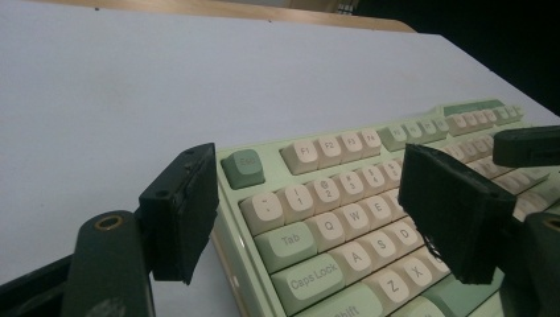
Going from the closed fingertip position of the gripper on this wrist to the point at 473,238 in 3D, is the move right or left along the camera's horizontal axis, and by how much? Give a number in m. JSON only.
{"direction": "right", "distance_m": 0.038}

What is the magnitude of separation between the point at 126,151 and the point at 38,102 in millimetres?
70

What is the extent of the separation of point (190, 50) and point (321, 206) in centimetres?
21.2

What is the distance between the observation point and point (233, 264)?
137 mm

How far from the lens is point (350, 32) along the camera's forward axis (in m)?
0.439

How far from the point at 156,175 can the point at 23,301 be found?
4.90 inches

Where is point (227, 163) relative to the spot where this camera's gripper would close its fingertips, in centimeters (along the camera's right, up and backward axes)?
(-3.8, 0.0, -4.1)

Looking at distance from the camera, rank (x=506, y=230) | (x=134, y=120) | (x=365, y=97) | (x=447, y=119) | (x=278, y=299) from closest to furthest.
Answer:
(x=506, y=230), (x=278, y=299), (x=134, y=120), (x=447, y=119), (x=365, y=97)

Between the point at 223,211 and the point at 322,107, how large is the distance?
17.1cm

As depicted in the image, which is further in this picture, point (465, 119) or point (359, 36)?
point (359, 36)

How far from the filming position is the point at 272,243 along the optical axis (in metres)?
0.130

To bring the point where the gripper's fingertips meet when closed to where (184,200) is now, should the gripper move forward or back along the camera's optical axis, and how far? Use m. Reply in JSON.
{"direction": "back", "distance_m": 0.040}

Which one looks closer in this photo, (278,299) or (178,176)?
(178,176)

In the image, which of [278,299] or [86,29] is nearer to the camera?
[278,299]

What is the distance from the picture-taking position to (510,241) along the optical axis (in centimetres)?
6.6

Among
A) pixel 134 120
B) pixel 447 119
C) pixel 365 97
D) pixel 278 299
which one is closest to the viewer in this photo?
pixel 278 299

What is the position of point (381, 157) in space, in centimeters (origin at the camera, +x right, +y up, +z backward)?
(7.1, 0.1, -20.2)

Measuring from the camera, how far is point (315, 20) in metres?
0.463

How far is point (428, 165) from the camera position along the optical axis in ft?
0.289

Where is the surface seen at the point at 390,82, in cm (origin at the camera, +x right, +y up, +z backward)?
(13.9, 9.6, -36.1)

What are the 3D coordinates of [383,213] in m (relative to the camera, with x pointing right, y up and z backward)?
(0.059, -0.031, -0.164)

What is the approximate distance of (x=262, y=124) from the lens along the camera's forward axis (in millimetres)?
236

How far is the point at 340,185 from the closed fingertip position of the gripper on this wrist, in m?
0.061

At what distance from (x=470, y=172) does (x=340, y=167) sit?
104 millimetres

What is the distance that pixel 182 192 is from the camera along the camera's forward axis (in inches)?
2.84

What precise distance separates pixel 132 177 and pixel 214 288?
0.269 ft

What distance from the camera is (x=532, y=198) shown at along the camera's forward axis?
21.9cm
